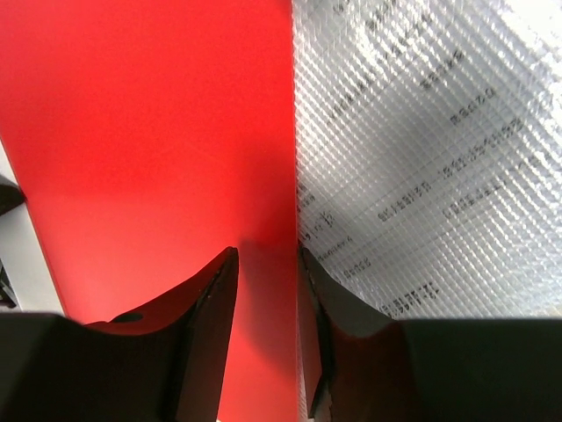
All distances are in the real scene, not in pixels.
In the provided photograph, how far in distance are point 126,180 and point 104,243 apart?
54 mm

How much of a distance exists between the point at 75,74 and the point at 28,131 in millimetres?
63

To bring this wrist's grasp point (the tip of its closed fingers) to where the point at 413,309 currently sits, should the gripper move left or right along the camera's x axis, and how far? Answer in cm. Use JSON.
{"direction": "right", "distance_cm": 5.7}

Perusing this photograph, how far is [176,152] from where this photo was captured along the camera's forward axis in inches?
5.94

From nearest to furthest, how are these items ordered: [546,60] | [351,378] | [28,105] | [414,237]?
[351,378] < [546,60] < [414,237] < [28,105]

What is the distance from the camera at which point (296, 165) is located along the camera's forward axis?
13.0 centimetres

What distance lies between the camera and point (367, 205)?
12.4cm

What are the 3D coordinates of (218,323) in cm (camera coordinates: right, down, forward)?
(-1.9, 3.2, 10.2)

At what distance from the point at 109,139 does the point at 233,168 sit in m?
0.072

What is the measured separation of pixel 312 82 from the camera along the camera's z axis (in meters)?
0.115

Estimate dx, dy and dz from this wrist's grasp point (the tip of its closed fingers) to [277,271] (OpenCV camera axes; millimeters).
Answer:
(4, 7, 2)

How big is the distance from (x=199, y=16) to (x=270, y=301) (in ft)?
0.391

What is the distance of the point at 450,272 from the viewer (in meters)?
0.119

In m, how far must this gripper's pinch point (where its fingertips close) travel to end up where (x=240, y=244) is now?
0.014

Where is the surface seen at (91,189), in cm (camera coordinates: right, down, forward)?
(-10.5, -1.5, 19.0)

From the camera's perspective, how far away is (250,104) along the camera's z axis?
0.126 metres

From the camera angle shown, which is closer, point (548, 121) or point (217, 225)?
point (548, 121)

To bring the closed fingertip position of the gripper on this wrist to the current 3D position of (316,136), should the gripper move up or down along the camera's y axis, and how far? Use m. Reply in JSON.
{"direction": "up", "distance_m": 0.045}

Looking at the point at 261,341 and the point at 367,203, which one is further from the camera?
the point at 261,341

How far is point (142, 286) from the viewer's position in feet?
0.667

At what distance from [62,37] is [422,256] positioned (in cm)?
18.2

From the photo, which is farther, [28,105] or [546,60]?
[28,105]

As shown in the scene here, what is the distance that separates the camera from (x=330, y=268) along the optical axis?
14.2cm

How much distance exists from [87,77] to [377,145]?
137mm

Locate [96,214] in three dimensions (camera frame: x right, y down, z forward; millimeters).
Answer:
(-106, -1, 196)

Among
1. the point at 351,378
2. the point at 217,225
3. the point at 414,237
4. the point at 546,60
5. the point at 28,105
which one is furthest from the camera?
the point at 28,105

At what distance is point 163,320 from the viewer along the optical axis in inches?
2.83
